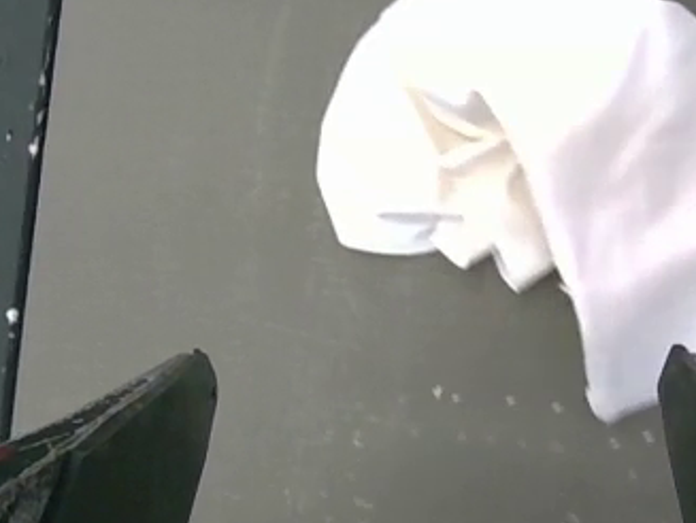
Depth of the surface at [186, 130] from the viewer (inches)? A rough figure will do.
Approx. 11 inches
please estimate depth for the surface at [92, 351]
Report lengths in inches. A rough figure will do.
Approx. 11 inches
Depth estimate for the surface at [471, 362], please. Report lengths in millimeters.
Approx. 250 millimeters
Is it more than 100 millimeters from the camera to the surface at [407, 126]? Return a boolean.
True
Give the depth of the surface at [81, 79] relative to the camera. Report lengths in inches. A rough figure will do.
Approx. 11 inches
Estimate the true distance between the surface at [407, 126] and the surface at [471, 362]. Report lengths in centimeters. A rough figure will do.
Approx. 7 centimeters
